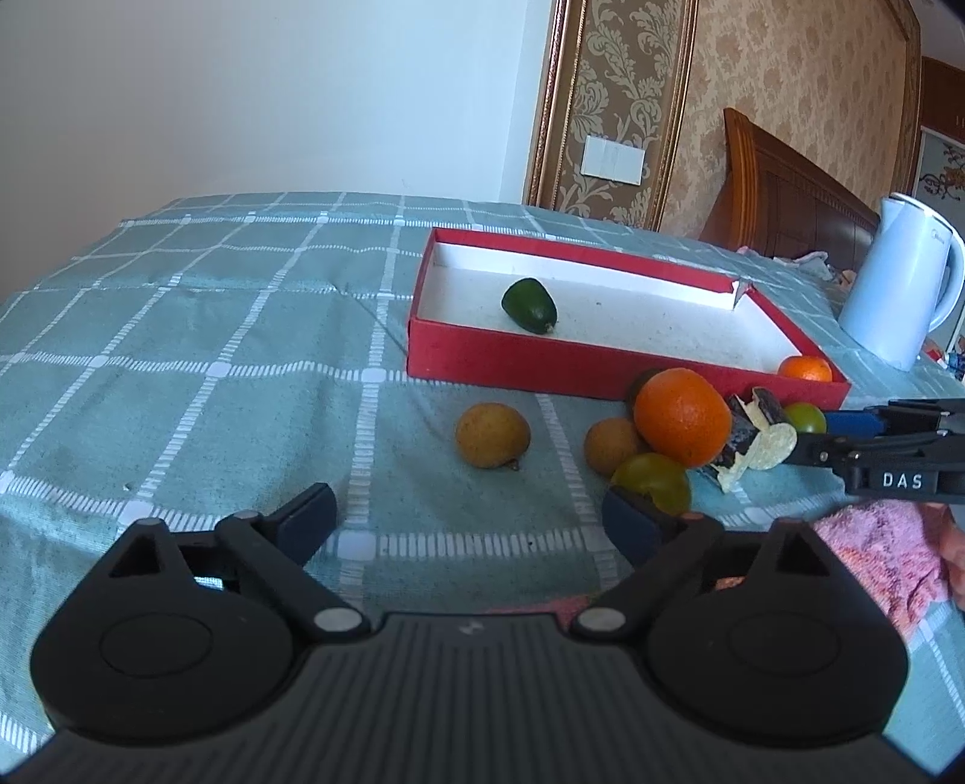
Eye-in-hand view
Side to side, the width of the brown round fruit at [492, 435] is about 1.2 inches.
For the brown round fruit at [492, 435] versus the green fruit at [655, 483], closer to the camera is the green fruit.
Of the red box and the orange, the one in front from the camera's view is the orange.
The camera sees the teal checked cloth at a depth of 8.7 inches.
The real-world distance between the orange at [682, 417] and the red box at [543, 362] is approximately 3.3 inches.
